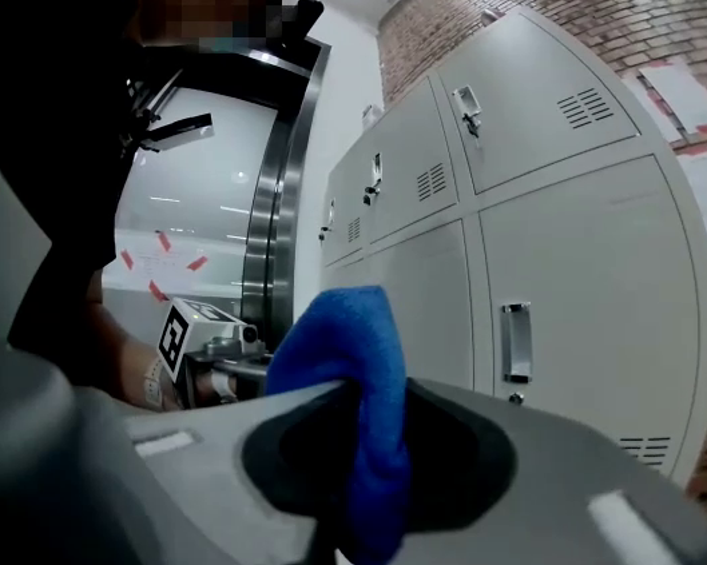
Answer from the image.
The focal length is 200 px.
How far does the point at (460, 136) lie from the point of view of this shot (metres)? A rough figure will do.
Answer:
~0.29 m
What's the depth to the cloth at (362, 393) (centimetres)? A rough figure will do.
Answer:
~9 cm
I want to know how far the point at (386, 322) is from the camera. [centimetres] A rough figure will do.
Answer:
~10 cm
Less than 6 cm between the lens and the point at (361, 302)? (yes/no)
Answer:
No
